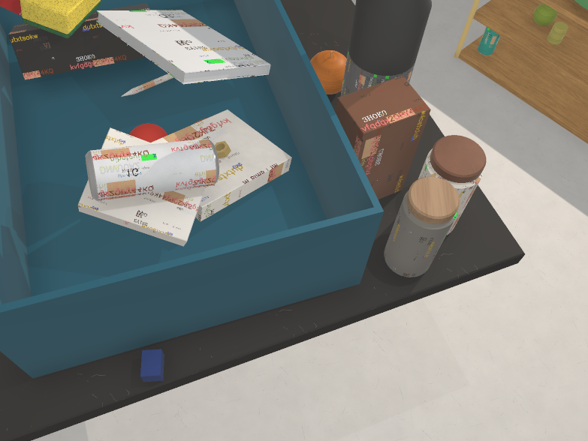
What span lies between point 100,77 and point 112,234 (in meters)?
0.293

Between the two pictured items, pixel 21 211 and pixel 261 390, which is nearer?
pixel 21 211

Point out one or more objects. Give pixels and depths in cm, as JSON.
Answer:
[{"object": "box", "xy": [384, 130], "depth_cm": 64.9}, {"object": "pen", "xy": [149, 85], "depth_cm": 87.0}, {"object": "book", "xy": [182, 45], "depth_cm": 74.6}, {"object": "block", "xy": [152, 365], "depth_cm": 62.8}]

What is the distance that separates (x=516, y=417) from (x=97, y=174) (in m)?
1.102

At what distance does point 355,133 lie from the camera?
65.2 cm

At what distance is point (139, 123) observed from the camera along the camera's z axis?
838mm

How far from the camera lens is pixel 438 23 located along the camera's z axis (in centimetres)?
197.5

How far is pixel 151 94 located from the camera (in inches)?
34.24

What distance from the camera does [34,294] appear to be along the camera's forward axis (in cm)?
68.6

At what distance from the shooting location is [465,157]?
0.653 m

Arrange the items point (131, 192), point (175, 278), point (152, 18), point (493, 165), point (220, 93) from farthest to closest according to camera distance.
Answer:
point (493, 165) → point (220, 93) → point (152, 18) → point (131, 192) → point (175, 278)

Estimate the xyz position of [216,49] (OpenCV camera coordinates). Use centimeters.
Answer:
(-10.5, -23.4, 76.5)

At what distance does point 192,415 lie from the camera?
123.4 centimetres

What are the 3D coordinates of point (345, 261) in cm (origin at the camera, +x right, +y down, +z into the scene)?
(5.8, 4.7, 64.4)

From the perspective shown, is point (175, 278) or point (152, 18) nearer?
point (175, 278)

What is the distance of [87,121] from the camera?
2.740 feet

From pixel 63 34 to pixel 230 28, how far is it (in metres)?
0.286

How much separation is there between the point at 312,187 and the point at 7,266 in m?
0.395
